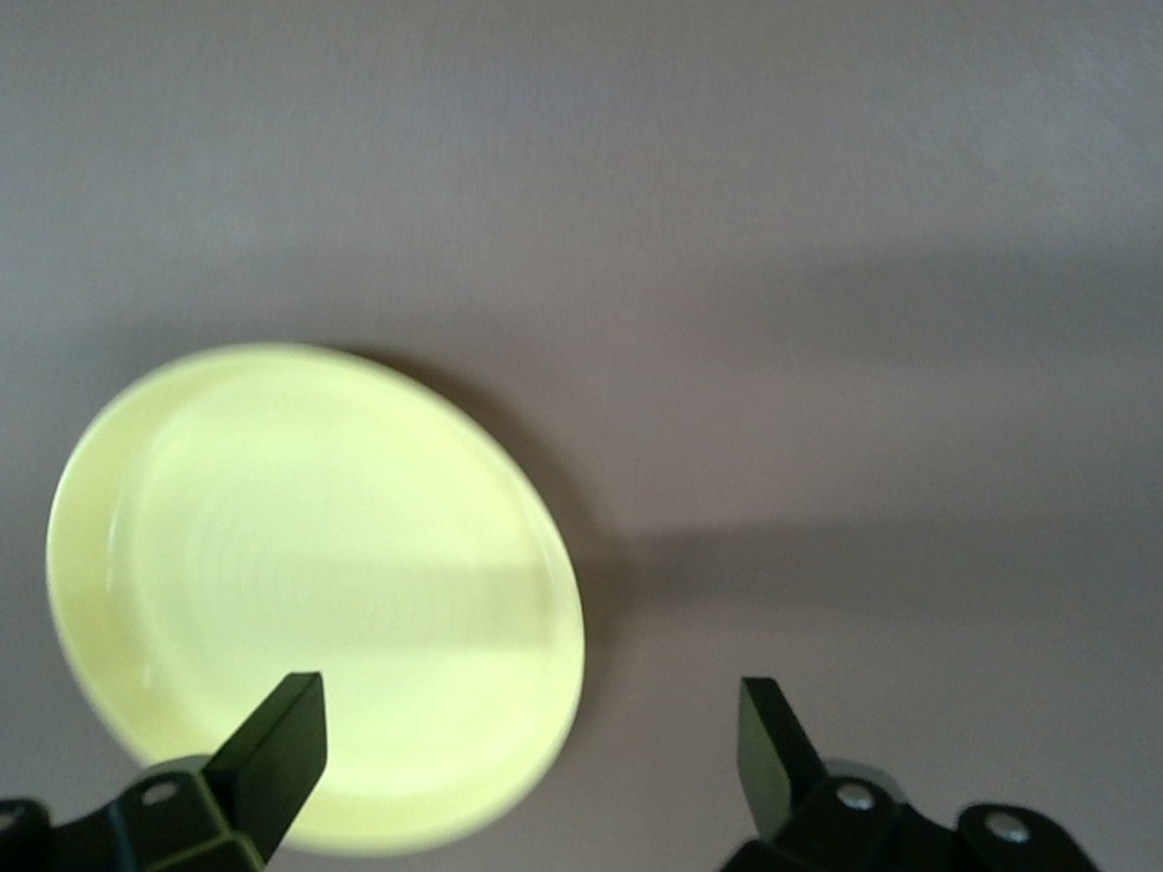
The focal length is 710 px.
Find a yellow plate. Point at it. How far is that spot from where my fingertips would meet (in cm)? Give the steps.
Where the fingertips would meet: at (539, 694), depth ≈ 16.4 cm
Yellow plate: at (311, 582), depth ≈ 24.1 cm
Ahead = object depth − fingertip depth = 24.1 − 16.4 = 7.7 cm
Right of the fingertips ≈ -8.4 cm
Down from the fingertips ≈ -1.0 cm
Straight-line distance = √(ahead² + right² + down²) = √(7.7² + (-8.4)² + (-1.0)²) = 11.4 cm
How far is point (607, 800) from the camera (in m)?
0.26
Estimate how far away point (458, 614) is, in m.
0.24
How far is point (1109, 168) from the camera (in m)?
0.18
